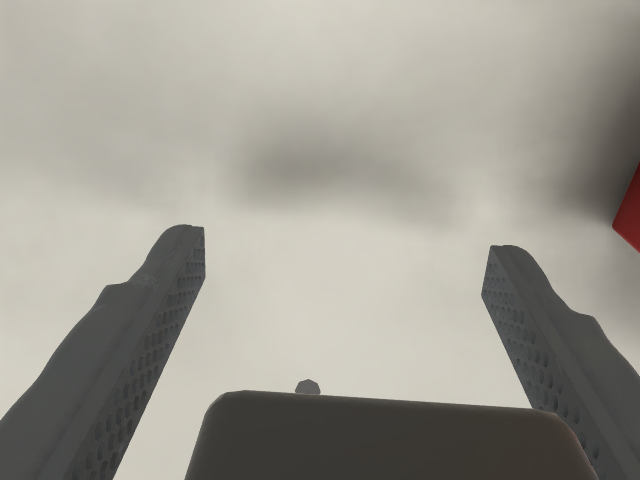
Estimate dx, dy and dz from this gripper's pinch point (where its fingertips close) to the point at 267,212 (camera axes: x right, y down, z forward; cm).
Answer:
(-2.5, -1.6, 3.0)

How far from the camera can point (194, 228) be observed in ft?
0.534

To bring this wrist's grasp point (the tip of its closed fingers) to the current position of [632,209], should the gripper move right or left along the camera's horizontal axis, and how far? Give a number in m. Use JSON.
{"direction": "right", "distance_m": 0.092}

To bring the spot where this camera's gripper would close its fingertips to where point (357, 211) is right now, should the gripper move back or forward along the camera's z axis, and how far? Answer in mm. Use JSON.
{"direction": "forward", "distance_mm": 29}

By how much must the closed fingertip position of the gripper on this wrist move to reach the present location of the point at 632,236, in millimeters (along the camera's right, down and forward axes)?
(90, -7, 12)

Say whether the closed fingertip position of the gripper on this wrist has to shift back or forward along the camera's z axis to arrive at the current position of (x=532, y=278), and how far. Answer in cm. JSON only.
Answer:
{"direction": "back", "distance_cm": 2.4}

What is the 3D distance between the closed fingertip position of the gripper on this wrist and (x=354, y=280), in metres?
0.041

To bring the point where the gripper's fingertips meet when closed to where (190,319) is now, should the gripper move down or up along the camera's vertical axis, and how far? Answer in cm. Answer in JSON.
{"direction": "down", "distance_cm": 2.4}

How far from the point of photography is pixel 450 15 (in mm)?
171

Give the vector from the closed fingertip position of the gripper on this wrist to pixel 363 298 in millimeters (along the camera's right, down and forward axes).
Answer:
(9, 15, 42)

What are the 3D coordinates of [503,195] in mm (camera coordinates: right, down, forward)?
(61, -15, 193)

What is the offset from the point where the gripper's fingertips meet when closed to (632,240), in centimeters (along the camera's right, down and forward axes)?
(9.0, -0.6, 1.2)

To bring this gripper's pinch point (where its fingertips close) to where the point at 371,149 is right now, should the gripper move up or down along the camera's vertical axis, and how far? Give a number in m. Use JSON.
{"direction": "up", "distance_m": 0.036}

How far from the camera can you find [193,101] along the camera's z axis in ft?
0.605

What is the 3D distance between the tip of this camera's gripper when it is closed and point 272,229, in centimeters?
4.2

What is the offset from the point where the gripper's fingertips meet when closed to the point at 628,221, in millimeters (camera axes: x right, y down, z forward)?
(91, -12, 16)

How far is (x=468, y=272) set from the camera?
205 mm

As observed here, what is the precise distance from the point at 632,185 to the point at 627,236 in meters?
0.017
